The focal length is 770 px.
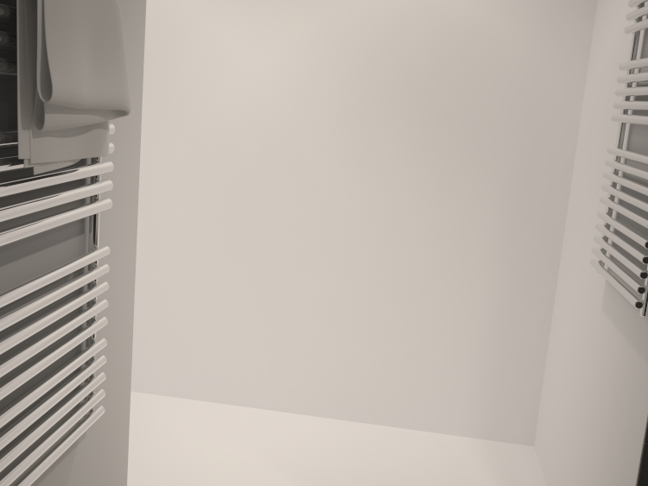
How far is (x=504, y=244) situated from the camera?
114 inches

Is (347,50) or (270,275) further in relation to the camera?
(270,275)

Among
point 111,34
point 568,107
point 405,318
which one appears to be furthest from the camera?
point 405,318

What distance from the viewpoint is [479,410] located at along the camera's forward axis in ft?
9.91

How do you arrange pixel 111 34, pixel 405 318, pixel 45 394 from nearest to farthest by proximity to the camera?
pixel 111 34
pixel 45 394
pixel 405 318

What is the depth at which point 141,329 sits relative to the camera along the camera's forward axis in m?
3.14

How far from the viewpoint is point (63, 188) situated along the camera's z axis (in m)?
1.31

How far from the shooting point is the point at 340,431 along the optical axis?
2999 mm

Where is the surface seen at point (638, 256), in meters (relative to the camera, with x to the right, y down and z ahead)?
(0.71, 0.03, 1.76)

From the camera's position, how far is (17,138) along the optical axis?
1051 millimetres

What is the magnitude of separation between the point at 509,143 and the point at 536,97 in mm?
187

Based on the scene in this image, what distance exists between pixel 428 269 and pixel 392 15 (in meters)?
0.96

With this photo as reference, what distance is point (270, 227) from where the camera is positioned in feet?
9.82

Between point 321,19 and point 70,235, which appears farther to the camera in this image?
point 321,19

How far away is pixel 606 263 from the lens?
2.03 meters

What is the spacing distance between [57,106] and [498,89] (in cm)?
203

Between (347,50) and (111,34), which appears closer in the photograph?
(111,34)

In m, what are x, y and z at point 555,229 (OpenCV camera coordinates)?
(0.86, -0.05, 2.86)

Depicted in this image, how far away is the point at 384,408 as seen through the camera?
3069 millimetres

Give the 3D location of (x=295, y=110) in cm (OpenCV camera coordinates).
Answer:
(-11, -50, 290)

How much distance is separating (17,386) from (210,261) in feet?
6.30

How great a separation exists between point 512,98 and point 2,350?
2170 millimetres

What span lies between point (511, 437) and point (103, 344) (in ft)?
6.66
